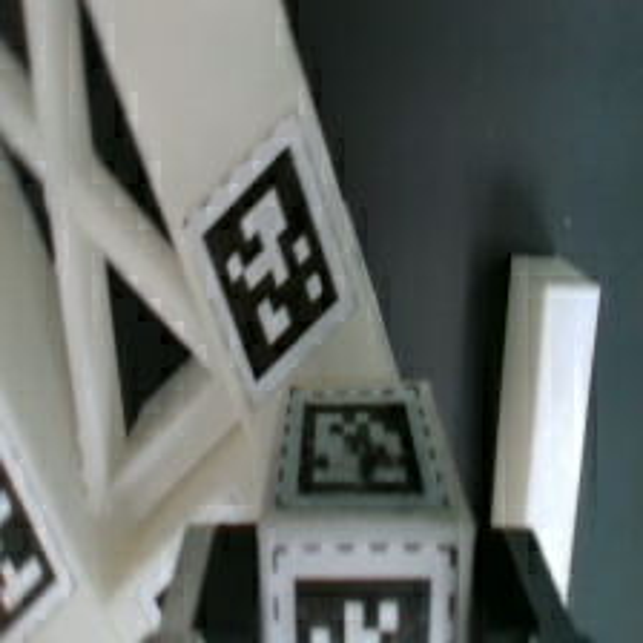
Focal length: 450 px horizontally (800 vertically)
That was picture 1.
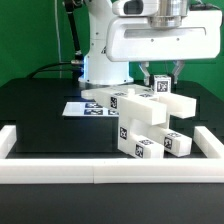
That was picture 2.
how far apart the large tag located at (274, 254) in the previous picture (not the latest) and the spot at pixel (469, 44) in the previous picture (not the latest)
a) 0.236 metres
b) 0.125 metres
b)
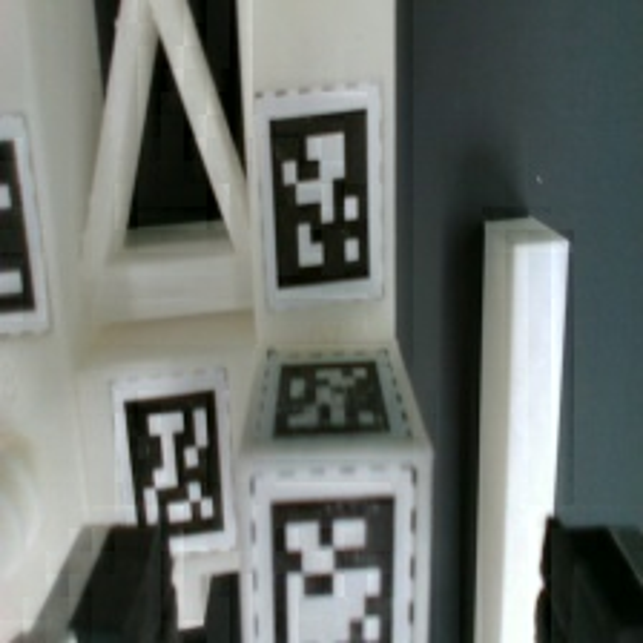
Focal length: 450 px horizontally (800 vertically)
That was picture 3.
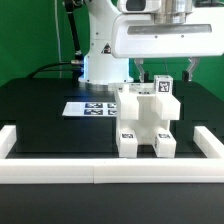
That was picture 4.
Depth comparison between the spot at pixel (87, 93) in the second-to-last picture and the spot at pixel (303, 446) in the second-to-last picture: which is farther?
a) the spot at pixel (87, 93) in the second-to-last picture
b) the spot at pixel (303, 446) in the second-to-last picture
a)
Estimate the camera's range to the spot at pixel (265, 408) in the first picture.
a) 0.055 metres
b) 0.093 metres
b)
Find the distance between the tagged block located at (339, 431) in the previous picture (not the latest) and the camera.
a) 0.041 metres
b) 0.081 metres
b)
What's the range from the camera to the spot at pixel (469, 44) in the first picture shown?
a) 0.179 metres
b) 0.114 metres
a)
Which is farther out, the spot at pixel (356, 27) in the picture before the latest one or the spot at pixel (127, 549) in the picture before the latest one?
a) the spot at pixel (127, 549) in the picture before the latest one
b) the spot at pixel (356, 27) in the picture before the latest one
b)
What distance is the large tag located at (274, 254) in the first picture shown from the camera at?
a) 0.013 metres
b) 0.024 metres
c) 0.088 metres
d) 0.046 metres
c)
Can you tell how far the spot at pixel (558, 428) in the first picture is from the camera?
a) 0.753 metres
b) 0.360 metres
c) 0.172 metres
c)
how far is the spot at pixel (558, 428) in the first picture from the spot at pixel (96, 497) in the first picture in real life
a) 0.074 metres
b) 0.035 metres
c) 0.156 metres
c)
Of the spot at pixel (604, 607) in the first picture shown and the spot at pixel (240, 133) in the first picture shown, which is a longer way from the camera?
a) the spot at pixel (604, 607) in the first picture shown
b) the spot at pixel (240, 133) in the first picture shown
a)
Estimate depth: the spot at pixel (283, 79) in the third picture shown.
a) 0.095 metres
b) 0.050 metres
a)
